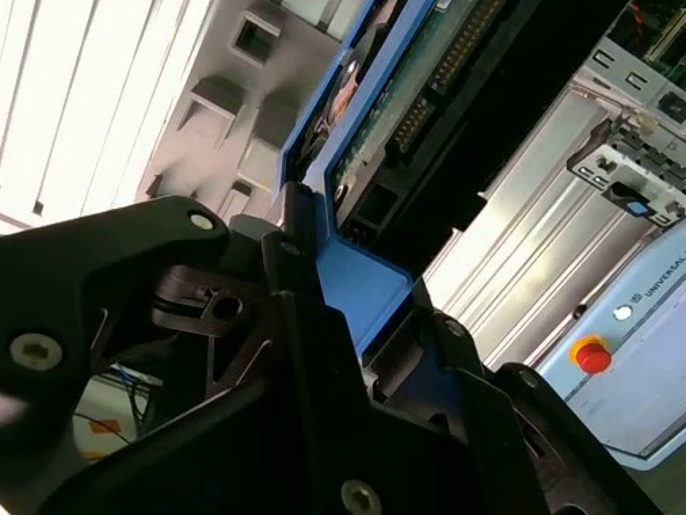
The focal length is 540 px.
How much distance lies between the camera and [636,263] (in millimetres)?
490

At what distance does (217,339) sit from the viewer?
0.359 ft

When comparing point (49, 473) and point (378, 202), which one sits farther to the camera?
point (378, 202)

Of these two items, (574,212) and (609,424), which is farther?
(609,424)

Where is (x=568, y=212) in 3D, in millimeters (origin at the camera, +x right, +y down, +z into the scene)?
(206, -41, 508)

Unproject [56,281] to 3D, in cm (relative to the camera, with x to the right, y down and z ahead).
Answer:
(-4.3, 0.3, 7.7)

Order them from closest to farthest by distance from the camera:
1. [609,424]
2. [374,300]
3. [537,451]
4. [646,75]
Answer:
1. [537,451]
2. [374,300]
3. [646,75]
4. [609,424]

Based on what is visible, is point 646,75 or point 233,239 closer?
point 233,239

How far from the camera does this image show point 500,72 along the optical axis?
0.392ft

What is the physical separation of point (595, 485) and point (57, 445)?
0.304 feet

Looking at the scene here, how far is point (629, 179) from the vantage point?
0.352 metres

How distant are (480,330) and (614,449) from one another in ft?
0.729

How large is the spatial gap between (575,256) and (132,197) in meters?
0.421

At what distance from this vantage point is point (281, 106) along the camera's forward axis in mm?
431

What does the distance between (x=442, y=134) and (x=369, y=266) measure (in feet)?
0.114

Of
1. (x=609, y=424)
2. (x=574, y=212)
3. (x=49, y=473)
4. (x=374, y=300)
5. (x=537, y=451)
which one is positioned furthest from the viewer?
(x=609, y=424)

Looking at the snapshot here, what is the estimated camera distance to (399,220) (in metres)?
0.135

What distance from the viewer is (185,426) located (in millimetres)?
71

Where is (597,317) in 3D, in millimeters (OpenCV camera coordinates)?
(236, 57, 513)

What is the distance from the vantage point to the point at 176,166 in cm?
45.8

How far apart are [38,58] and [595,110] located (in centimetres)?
45.7

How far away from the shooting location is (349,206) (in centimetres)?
13.9

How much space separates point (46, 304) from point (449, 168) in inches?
3.60
